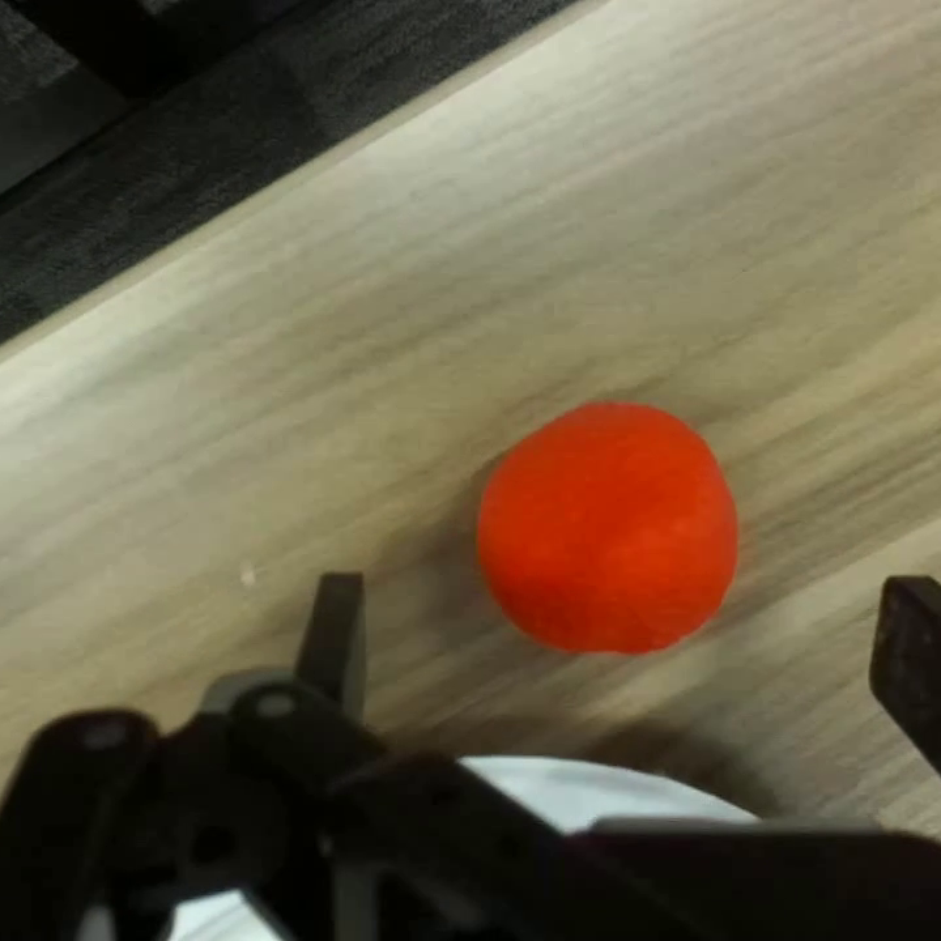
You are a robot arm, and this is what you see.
[INFO] width of the red plushy: 4 cm
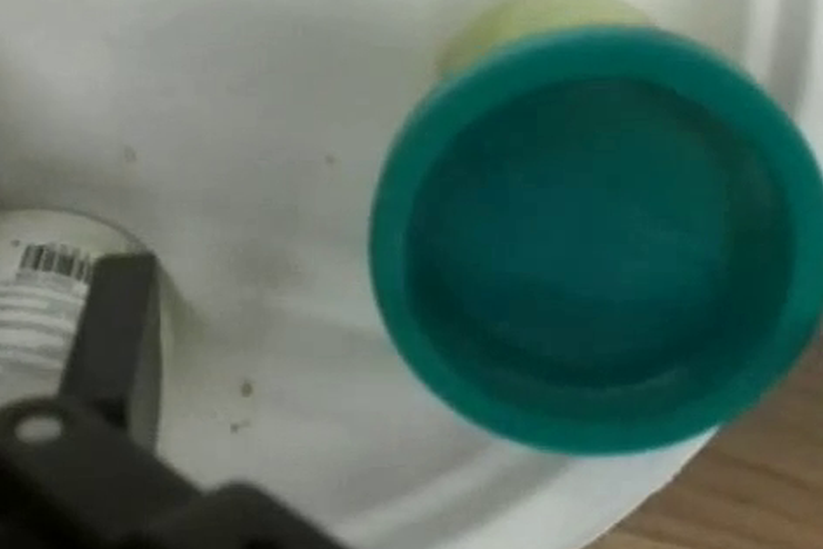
[INFO] width of the teal-lidded Play-Doh tub: 5 cm
